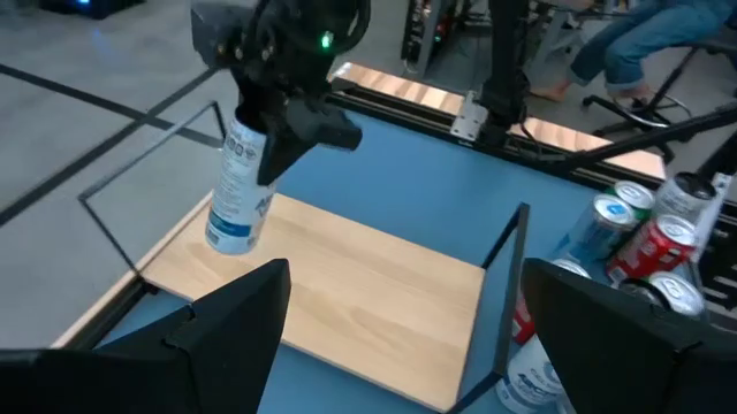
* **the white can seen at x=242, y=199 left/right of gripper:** left
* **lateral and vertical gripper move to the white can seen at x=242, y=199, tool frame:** left by 0.142 m; down by 0.063 m
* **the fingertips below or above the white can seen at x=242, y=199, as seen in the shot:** below
